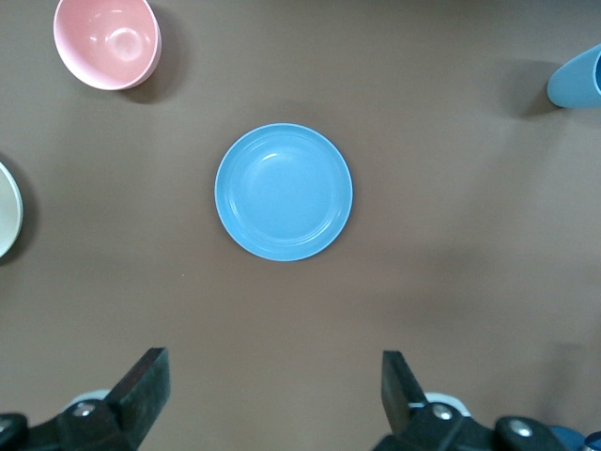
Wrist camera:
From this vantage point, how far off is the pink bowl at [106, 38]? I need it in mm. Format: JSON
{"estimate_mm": 503}
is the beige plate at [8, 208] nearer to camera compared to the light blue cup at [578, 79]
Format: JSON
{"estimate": false}
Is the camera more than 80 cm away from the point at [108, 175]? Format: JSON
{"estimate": false}
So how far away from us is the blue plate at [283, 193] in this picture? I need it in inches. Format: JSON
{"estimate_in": 21.4}
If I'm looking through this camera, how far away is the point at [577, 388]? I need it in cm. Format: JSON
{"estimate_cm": 59.5}
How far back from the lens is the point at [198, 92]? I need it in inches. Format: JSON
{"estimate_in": 20.8}
